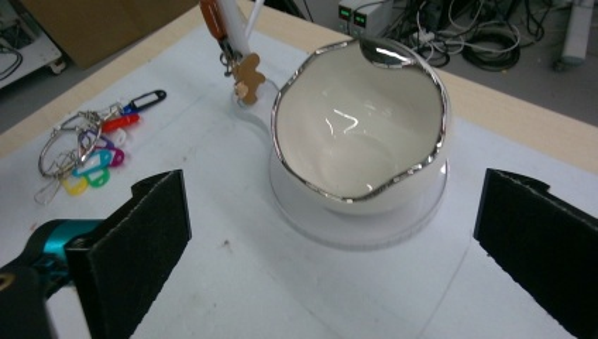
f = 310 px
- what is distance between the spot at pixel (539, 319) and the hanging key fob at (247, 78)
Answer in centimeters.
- My estimate is 31.5 centimeters.
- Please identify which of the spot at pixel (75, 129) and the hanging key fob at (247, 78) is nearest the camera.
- Should be the hanging key fob at (247, 78).
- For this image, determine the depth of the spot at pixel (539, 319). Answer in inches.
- The camera is 8.4 inches from the spot at pixel (539, 319).
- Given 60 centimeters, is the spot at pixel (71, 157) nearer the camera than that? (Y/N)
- Y
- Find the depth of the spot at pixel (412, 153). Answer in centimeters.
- Estimated at 23.8 centimeters.
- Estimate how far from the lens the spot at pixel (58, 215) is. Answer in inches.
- It's about 12.5 inches away.
